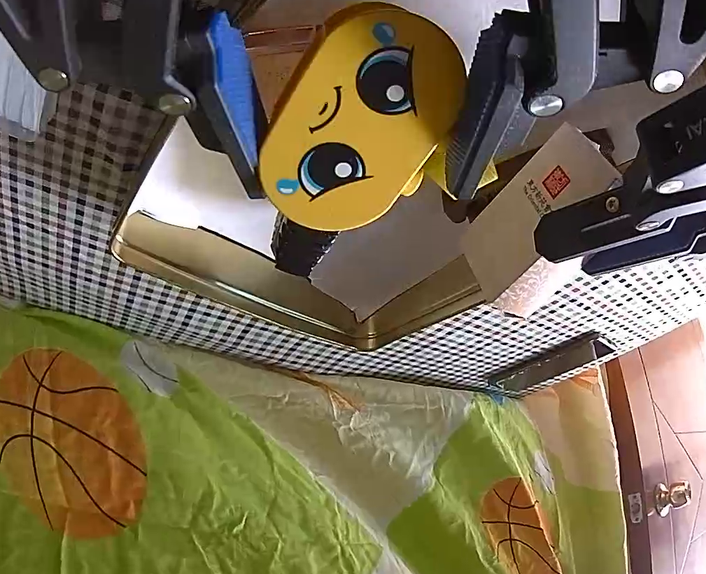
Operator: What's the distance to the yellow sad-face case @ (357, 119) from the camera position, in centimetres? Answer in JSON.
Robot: {"result_cm": 9.6}
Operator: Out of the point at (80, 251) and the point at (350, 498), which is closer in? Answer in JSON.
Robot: {"result": "point at (80, 251)"}
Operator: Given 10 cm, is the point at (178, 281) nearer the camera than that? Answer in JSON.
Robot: {"result": false}
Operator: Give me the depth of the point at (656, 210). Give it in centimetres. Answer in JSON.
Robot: {"result_cm": 9.7}
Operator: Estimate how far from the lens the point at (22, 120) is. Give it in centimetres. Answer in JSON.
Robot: {"result_cm": 15.5}
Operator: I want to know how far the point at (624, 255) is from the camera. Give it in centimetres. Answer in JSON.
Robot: {"result_cm": 14.7}
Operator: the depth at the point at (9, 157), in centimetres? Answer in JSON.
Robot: {"result_cm": 19.9}
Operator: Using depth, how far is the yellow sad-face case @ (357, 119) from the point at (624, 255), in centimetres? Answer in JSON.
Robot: {"result_cm": 12.1}
